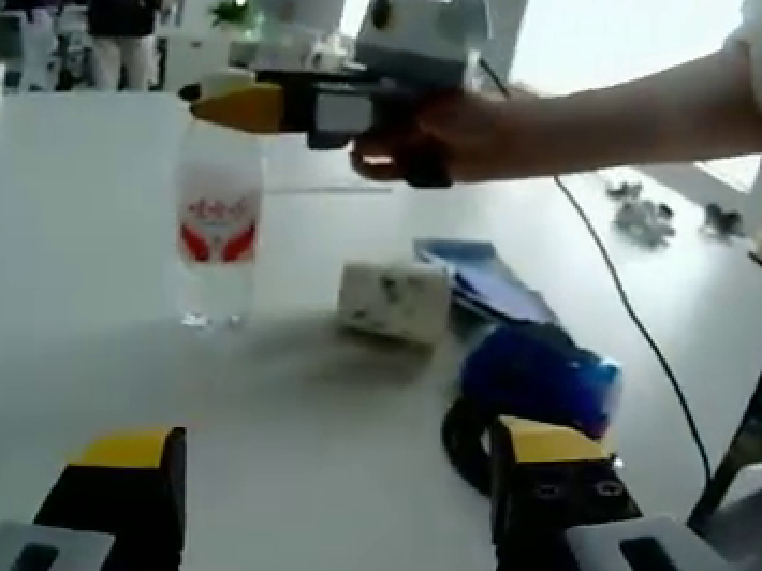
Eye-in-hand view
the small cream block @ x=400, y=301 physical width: 5.6 centimeters
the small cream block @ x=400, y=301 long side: 8.5 centimeters
